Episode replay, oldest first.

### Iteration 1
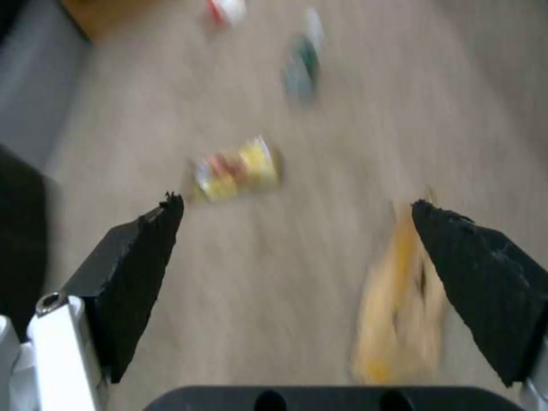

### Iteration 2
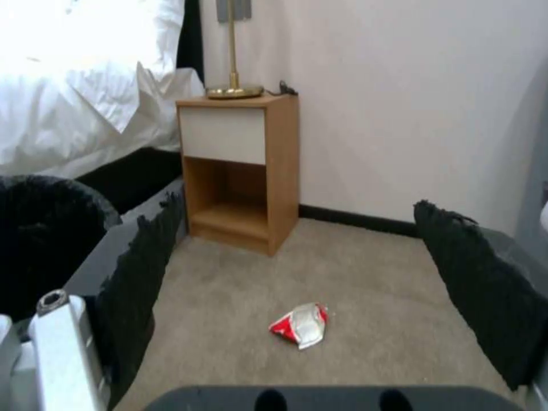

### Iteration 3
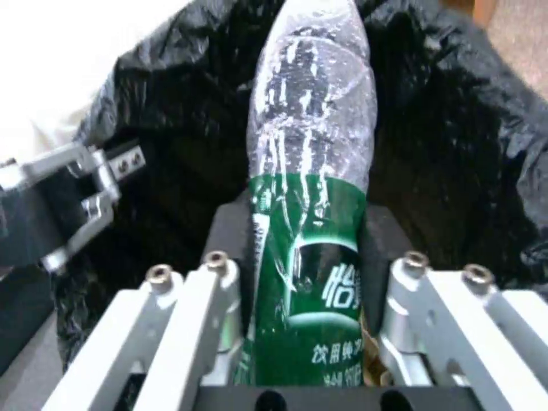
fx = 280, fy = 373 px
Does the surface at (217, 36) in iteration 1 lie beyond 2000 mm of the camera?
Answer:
no
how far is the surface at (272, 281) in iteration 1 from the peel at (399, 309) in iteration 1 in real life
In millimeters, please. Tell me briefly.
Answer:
Close to 175 mm.
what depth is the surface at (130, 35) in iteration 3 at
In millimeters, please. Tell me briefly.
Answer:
About 453 mm from the camera.
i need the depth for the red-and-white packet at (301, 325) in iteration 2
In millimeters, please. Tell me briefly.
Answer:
Depth: 753 mm.
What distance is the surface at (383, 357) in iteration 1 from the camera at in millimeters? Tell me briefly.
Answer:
Its depth is about 309 mm.
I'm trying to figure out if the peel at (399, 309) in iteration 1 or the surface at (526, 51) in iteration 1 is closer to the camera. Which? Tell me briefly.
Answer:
That would be the peel at (399, 309) in iteration 1.
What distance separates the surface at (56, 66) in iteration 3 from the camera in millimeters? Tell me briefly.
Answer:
Close to 390 mm.
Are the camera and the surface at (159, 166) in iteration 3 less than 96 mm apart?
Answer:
no
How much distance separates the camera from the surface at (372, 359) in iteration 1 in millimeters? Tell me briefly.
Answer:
That's 308 mm.
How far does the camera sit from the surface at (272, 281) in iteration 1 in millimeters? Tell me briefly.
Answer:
Around 410 mm.
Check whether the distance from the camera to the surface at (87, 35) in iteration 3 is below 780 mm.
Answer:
yes
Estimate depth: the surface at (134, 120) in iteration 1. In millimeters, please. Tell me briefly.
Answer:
It's 700 mm away.
